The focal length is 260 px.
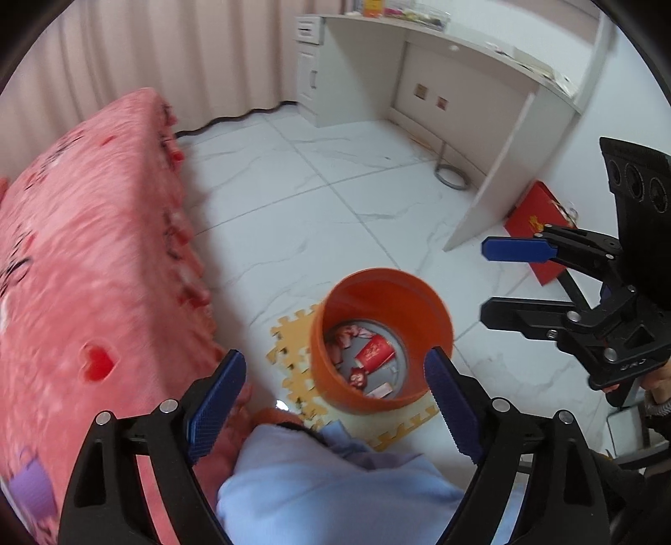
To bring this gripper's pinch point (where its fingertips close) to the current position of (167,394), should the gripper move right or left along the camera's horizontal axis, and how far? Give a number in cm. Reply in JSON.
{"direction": "left", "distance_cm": 16.7}

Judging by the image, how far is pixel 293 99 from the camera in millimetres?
1388

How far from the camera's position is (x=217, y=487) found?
0.181 m

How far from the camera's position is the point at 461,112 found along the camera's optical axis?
39.71 inches

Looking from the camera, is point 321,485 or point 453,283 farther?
point 453,283

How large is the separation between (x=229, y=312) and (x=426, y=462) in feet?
2.130

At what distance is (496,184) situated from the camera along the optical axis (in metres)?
0.638

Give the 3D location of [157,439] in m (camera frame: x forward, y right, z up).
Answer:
(0.054, -0.053, -0.046)

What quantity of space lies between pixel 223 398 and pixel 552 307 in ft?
0.495

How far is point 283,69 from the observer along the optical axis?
117.3 centimetres

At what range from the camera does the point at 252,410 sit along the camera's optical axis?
605 millimetres

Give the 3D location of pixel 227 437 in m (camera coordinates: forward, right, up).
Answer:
(0.296, -0.148, -0.209)

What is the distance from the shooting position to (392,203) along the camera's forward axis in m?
1.012

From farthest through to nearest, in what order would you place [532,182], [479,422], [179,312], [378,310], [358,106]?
[358,106] > [532,182] > [378,310] > [179,312] > [479,422]

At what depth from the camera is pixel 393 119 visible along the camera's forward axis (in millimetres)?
1417

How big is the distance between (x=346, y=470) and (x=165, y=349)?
245 millimetres

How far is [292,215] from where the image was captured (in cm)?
93.7

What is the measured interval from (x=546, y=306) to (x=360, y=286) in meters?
0.364

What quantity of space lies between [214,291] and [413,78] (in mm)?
1570

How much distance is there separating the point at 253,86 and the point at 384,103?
844 mm

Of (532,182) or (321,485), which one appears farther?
(532,182)

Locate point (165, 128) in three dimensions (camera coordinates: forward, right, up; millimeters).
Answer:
(692, -647, 618)

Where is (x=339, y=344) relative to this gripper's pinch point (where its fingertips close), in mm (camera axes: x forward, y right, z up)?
(474, 15, -98)

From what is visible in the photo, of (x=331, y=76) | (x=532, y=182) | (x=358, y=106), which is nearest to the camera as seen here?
(x=532, y=182)

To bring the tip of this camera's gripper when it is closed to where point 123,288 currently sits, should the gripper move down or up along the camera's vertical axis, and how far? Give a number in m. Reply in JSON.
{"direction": "up", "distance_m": 0.035}

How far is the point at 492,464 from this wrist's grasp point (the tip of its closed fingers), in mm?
94

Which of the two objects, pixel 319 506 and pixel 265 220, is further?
pixel 265 220
